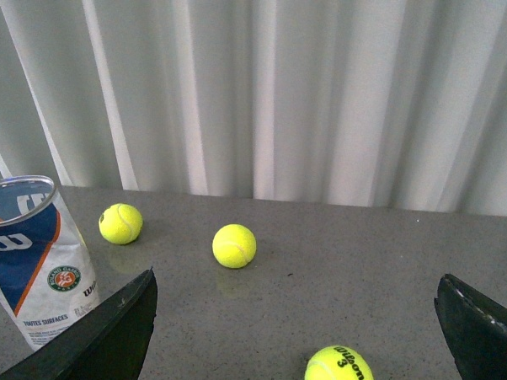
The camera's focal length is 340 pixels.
The three-part move needed to put the fingertips on the can is 8.2 inches left, 5.6 inches down and 5.9 inches forward.
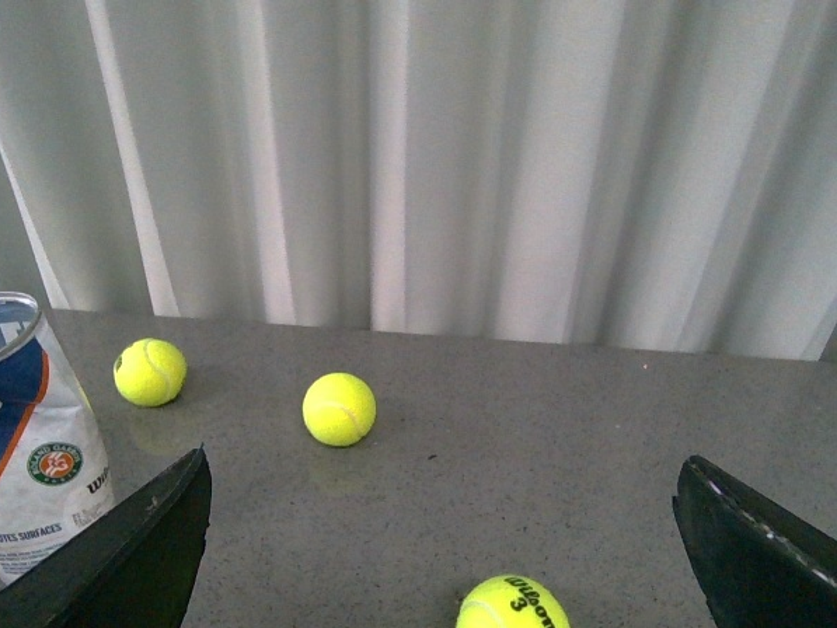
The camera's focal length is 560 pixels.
The three-part move needed to put the fingertips on the can is 8.2 inches left, 5.8 inches down and 5.9 inches forward.
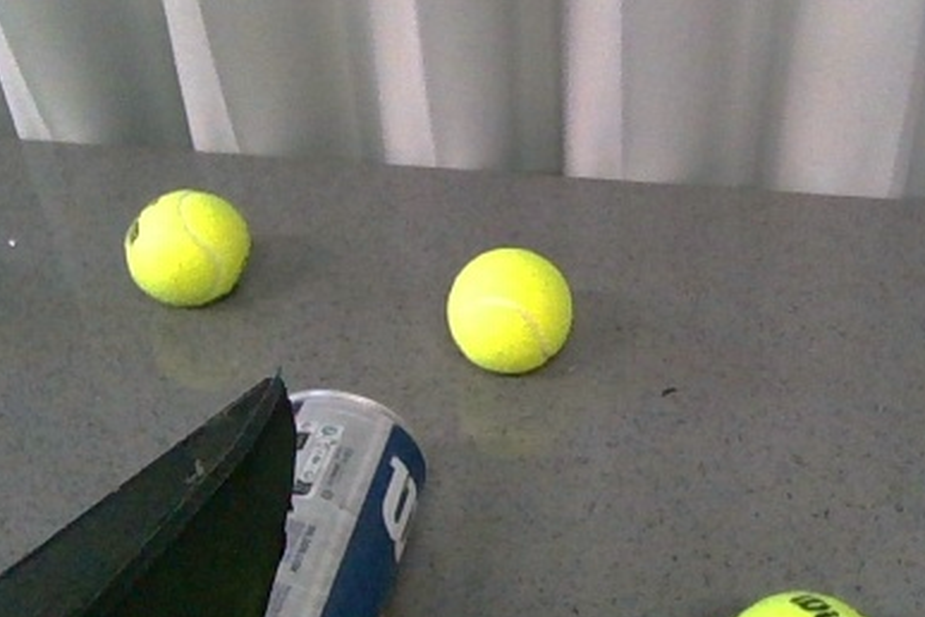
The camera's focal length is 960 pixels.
The three-part move needed to put the fingertips on the can is 4.0 inches left, 8.4 inches down and 7.7 inches forward.
